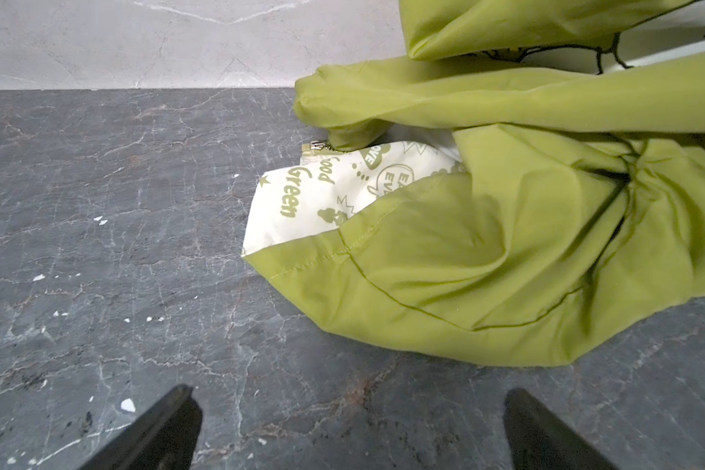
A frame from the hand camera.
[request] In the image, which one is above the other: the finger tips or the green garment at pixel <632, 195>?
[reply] the green garment at pixel <632, 195>
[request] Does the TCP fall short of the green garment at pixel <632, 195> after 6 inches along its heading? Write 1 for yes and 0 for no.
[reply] 0
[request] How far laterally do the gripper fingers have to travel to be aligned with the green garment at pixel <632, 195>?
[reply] 169 millimeters to the right
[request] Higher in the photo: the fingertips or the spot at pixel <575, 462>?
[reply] the fingertips
